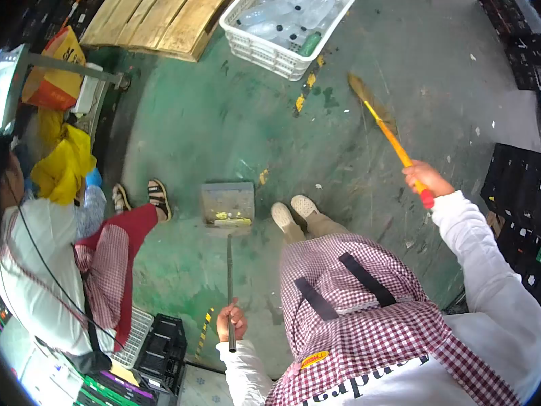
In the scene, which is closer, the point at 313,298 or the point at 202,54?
the point at 313,298

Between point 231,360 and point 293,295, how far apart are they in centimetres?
23.2

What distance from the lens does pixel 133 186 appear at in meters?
0.934

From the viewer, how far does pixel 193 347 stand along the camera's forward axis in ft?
4.226

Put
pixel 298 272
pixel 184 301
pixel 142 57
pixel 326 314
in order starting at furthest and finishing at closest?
pixel 184 301, pixel 142 57, pixel 298 272, pixel 326 314

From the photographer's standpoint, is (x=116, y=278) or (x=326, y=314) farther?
(x=116, y=278)

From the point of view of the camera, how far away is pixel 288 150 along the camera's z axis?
996mm

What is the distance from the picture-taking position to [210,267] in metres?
1.128

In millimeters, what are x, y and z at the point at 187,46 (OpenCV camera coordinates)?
(-386, -702, 690)

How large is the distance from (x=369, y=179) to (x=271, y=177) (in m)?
0.537

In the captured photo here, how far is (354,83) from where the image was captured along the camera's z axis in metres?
0.841

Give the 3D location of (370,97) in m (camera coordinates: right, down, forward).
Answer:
(0.509, -0.541, 0.879)

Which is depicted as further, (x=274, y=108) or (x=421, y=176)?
(x=274, y=108)

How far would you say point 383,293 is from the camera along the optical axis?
1.198 feet

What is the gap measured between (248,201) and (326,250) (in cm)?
48.7

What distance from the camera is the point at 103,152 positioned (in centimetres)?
90.4

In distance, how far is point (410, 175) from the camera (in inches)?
15.96

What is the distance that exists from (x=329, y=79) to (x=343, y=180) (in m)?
0.534

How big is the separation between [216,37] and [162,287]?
150.7 cm

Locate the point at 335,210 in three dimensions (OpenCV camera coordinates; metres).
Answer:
(0.349, 0.042, 1.092)

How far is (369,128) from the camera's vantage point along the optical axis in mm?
962

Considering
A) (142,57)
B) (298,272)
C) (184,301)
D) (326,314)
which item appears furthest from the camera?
(184,301)

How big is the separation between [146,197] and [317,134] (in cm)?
94.6
